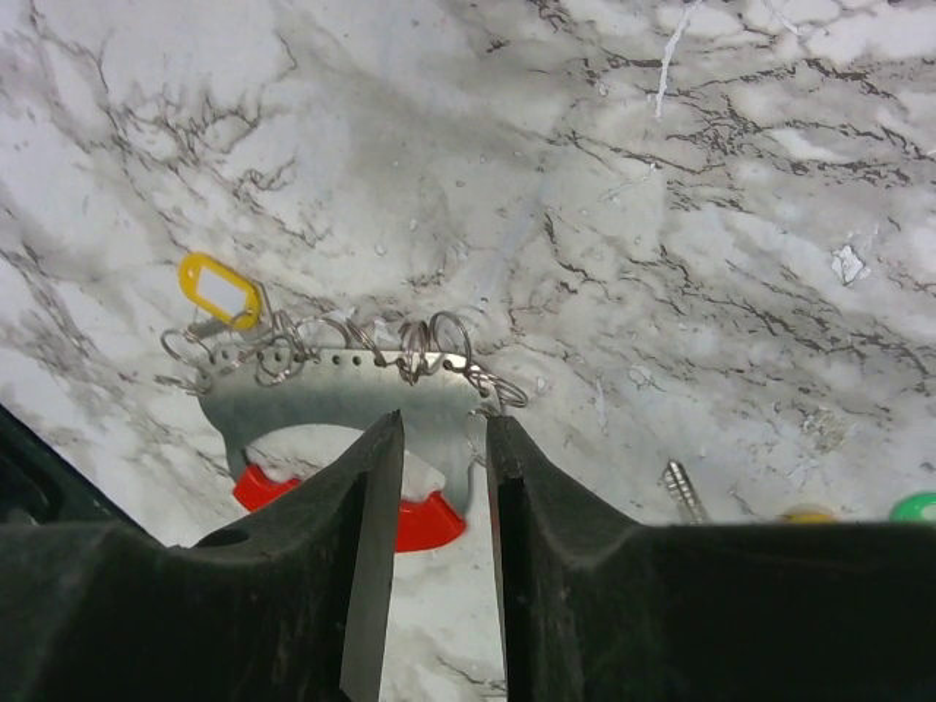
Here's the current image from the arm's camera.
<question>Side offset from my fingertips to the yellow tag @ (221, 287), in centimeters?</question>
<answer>left by 10.3</answer>
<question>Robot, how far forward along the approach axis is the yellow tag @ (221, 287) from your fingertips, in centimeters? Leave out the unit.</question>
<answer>10.7</answer>
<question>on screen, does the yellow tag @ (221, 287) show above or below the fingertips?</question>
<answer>above</answer>
